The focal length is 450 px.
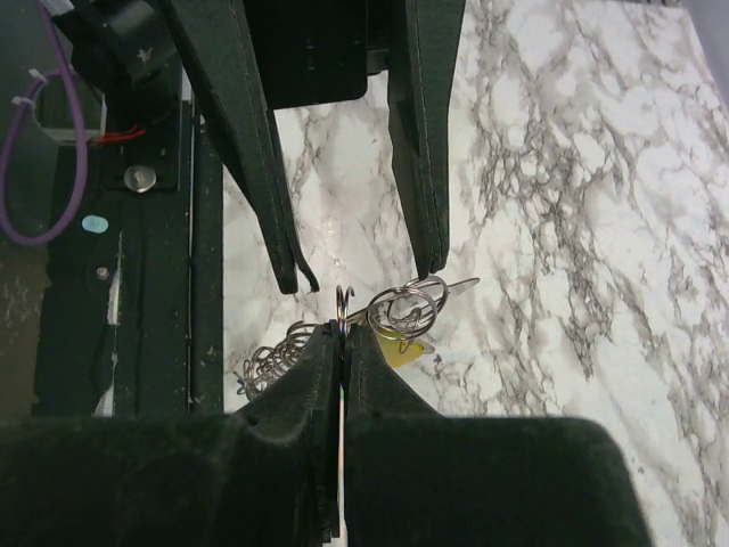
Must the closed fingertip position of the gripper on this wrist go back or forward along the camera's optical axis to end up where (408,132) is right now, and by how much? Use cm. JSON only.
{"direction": "back", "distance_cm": 2.1}

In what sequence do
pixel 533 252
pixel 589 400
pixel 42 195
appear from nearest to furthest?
1. pixel 42 195
2. pixel 589 400
3. pixel 533 252

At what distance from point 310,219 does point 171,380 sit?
206 mm

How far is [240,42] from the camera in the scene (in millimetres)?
107

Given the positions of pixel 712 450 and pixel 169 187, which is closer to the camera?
pixel 169 187

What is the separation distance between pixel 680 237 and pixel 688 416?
221 millimetres

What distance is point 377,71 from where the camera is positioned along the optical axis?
17.1cm

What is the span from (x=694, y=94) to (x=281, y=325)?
677 millimetres

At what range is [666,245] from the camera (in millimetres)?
554

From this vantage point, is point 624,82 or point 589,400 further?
point 624,82

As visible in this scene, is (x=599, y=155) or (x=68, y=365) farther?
(x=599, y=155)

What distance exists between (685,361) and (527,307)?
20.2 centimetres

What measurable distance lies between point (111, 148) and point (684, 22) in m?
0.832

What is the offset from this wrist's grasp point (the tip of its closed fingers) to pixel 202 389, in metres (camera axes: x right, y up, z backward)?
(-0.146, -0.084, -0.259)

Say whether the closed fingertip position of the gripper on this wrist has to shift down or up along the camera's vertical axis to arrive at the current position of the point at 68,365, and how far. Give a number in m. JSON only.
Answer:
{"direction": "down", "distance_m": 0.058}

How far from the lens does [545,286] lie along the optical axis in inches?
19.79

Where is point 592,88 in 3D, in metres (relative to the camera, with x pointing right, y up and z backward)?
(0.309, 0.259, -0.608)

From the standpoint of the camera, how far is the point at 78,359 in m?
0.390

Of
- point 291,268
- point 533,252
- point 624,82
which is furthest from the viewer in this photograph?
point 624,82

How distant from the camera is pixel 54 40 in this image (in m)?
0.355

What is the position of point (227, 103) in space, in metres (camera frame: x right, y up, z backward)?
(-0.035, 0.043, -0.110)

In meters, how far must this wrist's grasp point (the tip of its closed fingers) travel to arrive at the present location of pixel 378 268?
0.323

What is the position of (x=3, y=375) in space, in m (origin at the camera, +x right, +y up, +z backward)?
(-0.310, -0.084, -0.376)

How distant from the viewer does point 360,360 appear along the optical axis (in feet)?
0.350

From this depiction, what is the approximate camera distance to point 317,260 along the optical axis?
460mm

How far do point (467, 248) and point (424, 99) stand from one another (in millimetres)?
393

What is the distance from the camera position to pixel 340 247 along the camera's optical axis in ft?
1.538
